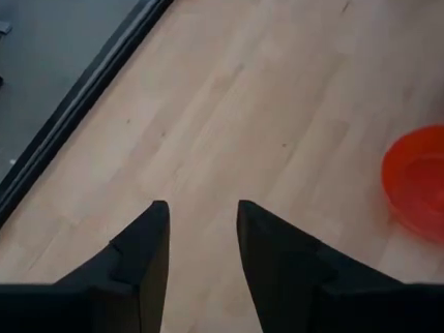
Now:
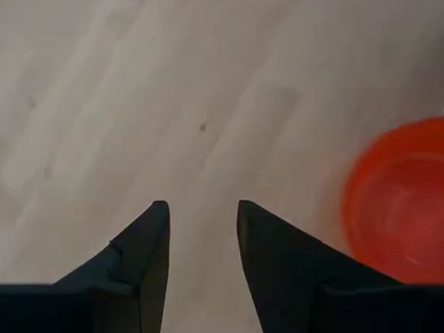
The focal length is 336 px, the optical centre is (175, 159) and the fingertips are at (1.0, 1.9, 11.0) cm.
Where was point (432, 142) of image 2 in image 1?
[437, 145]
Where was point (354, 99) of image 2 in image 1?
[385, 125]
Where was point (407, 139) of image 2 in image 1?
[420, 143]
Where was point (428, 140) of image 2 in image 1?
[435, 143]
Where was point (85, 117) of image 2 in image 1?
[201, 141]
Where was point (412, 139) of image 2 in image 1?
[423, 143]
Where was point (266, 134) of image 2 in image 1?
[327, 149]
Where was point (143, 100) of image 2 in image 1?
[241, 130]
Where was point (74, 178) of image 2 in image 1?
[193, 180]
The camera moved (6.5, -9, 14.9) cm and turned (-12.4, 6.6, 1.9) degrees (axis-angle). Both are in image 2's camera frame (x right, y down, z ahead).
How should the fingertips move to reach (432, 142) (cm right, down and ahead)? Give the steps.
Match in image 1: (437, 145)
Lens distortion: small
Without the rotation = (437, 145) rotated by (12.4, -6.6, -1.9) degrees = (385, 67)
Parallax in y = 67 - 142 = -75 px
Pixels from centre = 67 - 159 = -92 px
Depth = (focal length * move down - pixels from centre * move ahead) / parallax = (336 * (-9) - (-92) * 14.9) / (-75) = (-3024 - (-1370.8)) / (-75) = -1653.2 / (-75) = 22.0 cm
Right of the camera ≈ 17.0 cm
Down from the camera ≈ -1.2 cm
From the fingertips = (right, down, depth) - fingertips = (17.0, -1.2, 22.0) - (1.0, 1.9, 11.0) = (16.0, -3.1, 11.0) cm
Would closing now pinch that exact spot? no
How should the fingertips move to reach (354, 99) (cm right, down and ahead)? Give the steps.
Match in image 1: (385, 125)
Lens distortion: small
Without the rotation = (385, 125) rotated by (12.4, -6.6, -1.9) degrees = (340, 47)
Parallax in y = 47 - 99 = -52 px
Pixels from centre = 47 - 159 = -112 px
Depth = (focal length * move down - pixels from centre * move ahead) / parallax = (336 * (-9) - (-112) * 14.9) / (-52) = (-3024 - (-1668.8)) / (-52) = -1355.2 / (-52) = 26.1 cm
Right of the camera ≈ 14.1 cm
Down from the camera ≈ -4.7 cm
From the fingertips = (right, down, depth) - fingertips = (14.1, -4.7, 26.1) - (1.0, 1.9, 11.0) = (13.1, -6.6, 15.1) cm
Would closing now pinch that exact spot? no
